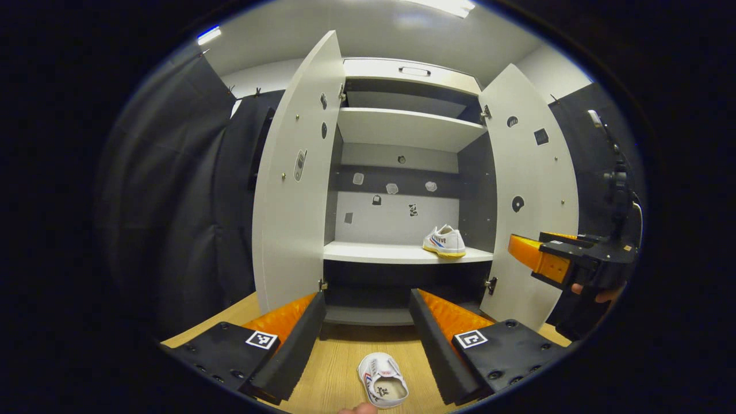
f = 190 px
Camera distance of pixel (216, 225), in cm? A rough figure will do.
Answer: 66 centimeters, roughly.
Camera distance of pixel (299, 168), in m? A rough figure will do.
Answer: Approximately 0.23 meters.
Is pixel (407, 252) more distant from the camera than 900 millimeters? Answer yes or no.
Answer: No
